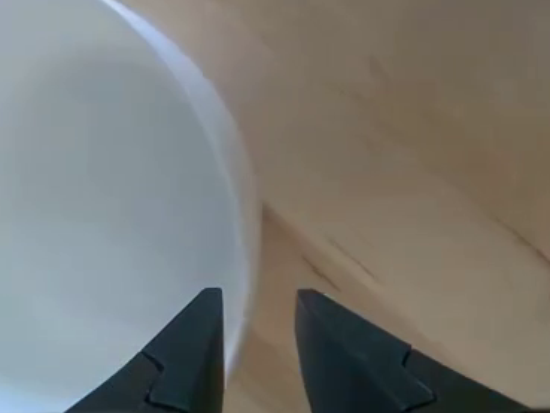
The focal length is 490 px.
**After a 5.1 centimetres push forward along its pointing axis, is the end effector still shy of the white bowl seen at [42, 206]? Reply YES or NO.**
YES

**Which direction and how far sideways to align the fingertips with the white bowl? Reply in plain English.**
Around 8.8 centimetres to the left.

